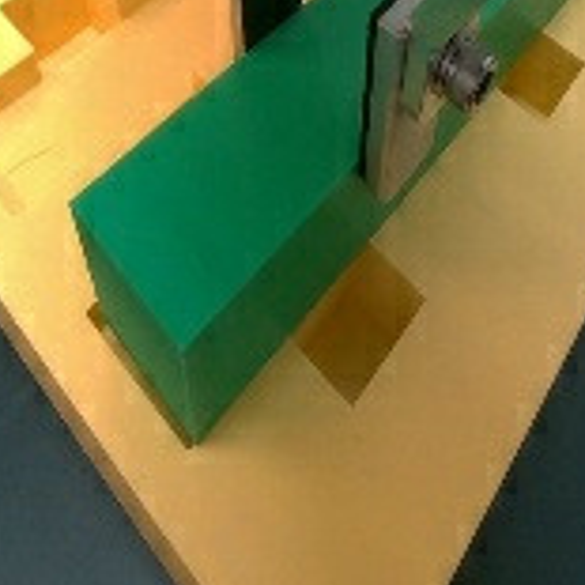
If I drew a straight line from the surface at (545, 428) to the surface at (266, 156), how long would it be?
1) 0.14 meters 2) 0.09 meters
1
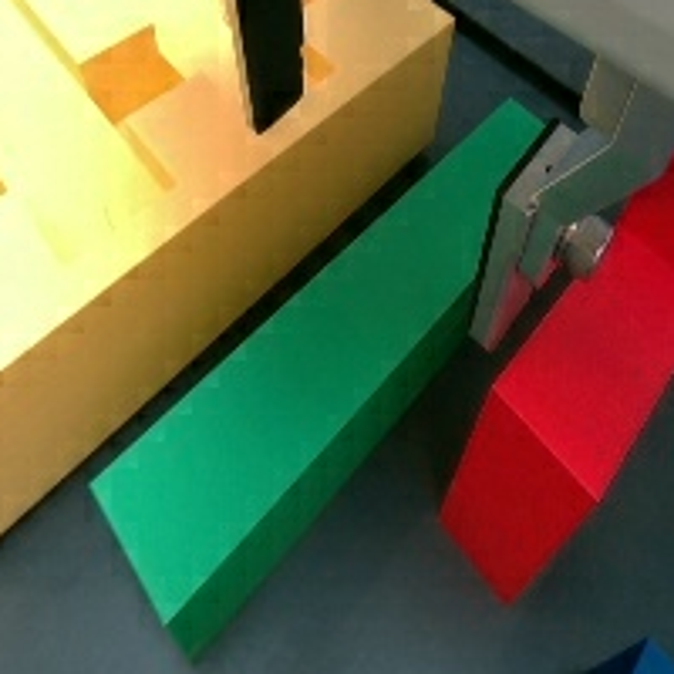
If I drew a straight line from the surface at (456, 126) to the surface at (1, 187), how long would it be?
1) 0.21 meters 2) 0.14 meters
1
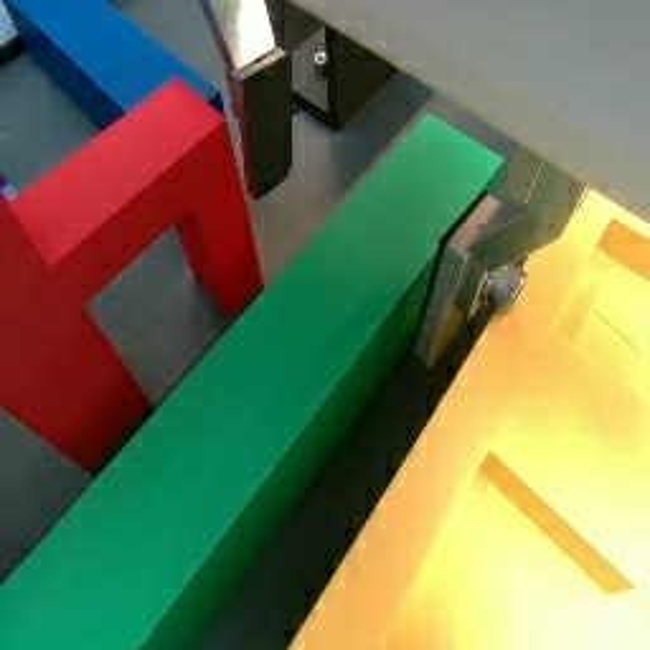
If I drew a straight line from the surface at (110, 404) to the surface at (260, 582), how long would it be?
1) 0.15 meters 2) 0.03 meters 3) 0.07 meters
3
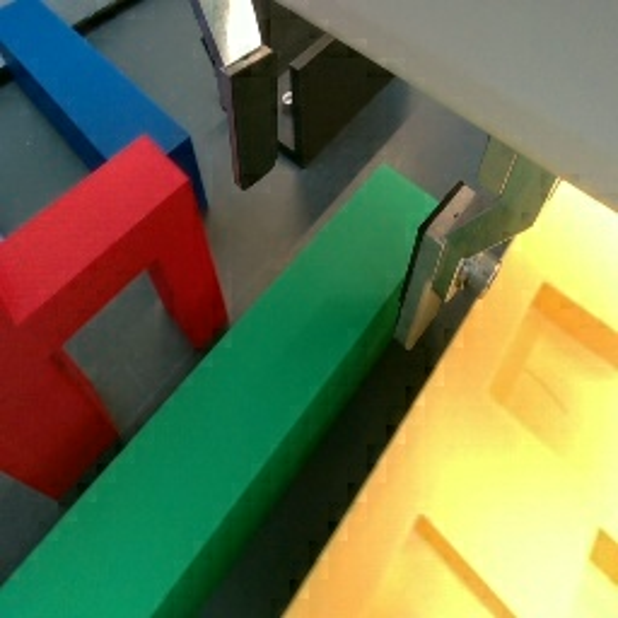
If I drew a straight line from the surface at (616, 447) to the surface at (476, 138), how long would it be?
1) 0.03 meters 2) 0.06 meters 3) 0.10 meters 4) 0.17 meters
4
